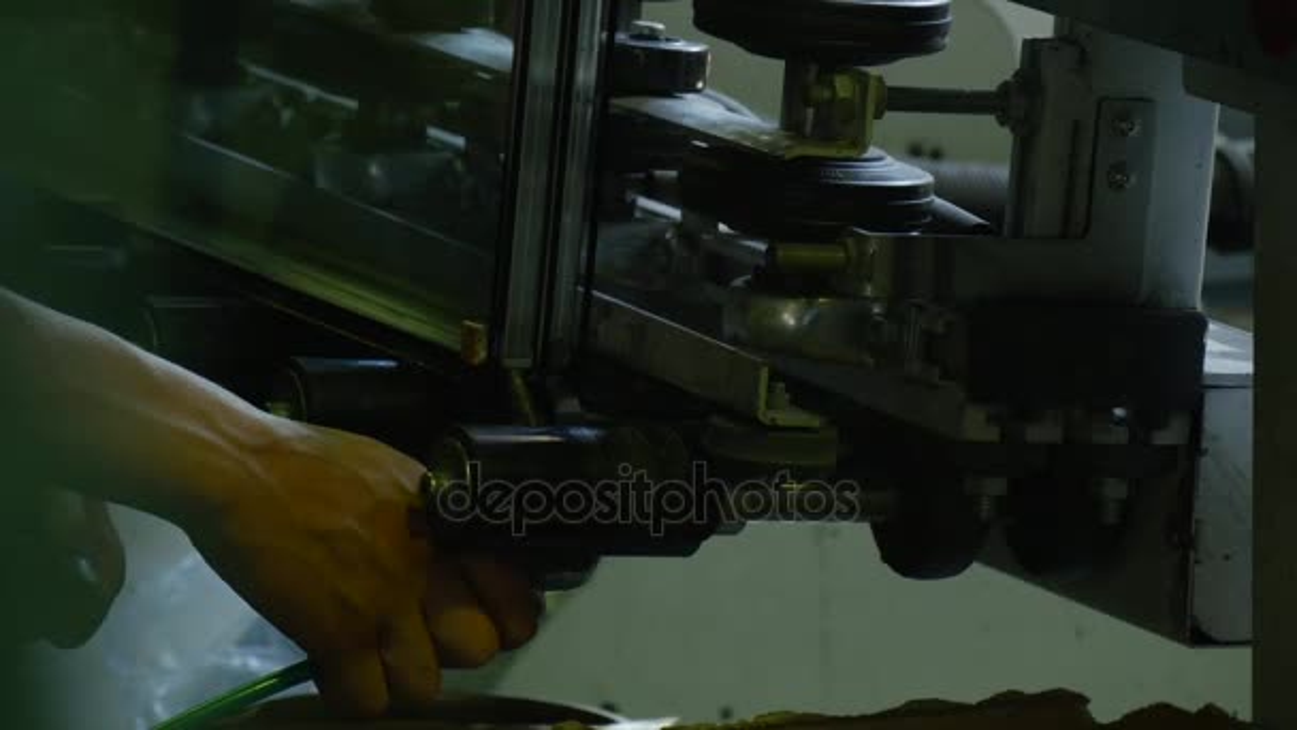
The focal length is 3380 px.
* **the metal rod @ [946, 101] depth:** 1.61 m.
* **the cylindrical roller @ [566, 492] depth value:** 1.43 m.
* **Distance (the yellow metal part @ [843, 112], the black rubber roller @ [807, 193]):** 0.04 m.
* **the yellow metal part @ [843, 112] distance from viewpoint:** 1.59 m.
